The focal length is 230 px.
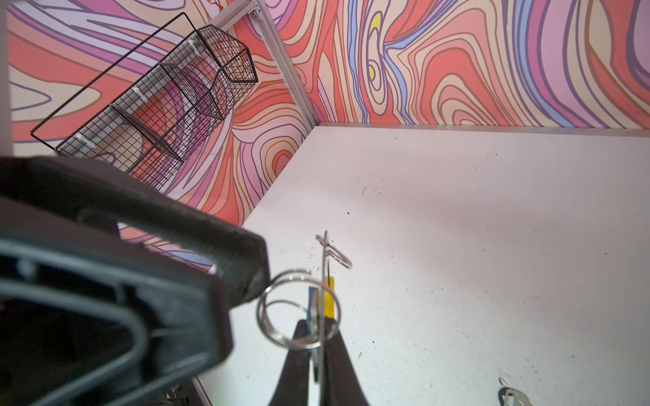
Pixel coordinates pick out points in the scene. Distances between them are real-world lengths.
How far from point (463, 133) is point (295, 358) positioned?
1.956ft

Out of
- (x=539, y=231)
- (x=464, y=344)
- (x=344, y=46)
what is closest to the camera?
(x=464, y=344)

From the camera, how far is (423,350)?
32.7cm

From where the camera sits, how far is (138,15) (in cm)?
45.9

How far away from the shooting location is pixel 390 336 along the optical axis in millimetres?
355

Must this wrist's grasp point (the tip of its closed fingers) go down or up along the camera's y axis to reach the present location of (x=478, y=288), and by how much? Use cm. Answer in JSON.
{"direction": "down", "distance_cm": 7.0}

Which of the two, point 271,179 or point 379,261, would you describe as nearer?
point 379,261

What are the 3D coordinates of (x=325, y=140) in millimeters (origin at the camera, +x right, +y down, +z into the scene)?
(43, -190, 743)

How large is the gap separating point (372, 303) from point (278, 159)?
1.793 ft

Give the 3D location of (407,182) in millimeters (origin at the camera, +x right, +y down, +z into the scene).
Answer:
(212, -42, 506)

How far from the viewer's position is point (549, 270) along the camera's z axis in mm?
316

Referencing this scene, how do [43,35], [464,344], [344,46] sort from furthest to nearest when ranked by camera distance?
[344,46]
[43,35]
[464,344]

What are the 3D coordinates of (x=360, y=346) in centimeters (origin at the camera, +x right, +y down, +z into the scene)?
(7.7, 21.7, 36.5)

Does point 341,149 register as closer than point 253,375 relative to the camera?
No

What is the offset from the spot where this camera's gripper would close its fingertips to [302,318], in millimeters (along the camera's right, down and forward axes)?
(-17, 152, 330)

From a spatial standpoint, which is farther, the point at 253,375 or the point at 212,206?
the point at 212,206

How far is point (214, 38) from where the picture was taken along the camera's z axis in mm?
548

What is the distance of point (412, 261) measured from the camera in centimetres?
40.3

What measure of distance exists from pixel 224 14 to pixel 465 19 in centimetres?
53.1

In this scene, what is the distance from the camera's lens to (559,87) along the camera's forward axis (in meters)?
0.41

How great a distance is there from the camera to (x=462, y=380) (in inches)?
11.50

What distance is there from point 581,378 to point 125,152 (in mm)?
781

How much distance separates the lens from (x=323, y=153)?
0.70m

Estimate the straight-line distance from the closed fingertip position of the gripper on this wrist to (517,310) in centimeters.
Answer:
36.2

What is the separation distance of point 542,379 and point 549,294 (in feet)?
0.33

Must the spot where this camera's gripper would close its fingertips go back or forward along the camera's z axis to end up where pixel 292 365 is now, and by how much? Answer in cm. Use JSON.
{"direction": "back", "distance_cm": 2.6}

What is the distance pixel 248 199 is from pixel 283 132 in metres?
0.24
